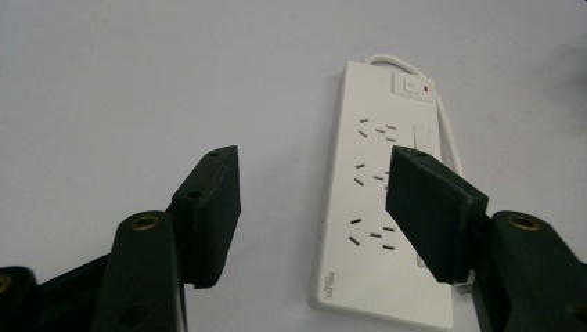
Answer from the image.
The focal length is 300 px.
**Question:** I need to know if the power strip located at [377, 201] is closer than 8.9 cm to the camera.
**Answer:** no

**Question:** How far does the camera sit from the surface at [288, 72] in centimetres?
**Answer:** 29.5

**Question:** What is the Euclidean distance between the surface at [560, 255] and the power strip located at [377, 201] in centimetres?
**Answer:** 15.0

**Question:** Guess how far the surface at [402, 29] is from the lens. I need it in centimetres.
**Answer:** 34.5

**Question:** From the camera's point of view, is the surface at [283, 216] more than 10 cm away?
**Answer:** yes

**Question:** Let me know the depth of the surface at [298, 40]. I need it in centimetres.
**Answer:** 32.0

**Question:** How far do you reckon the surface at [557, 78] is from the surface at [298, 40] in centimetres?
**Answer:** 30.3

